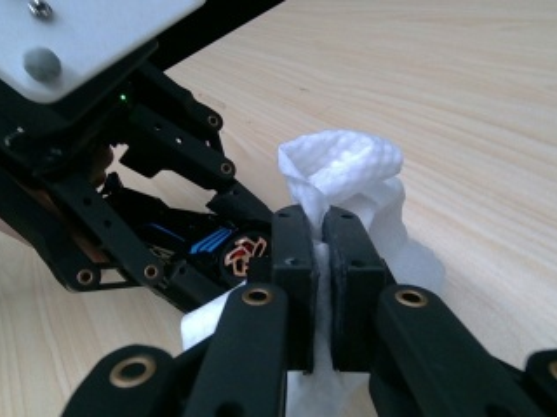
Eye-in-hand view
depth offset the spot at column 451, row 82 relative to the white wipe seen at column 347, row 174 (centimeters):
17.4
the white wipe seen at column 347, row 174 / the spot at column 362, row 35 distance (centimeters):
32.7
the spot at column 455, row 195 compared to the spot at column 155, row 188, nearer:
spot at column 455, row 195
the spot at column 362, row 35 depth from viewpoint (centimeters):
38.2
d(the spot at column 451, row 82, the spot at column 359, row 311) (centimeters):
26.2
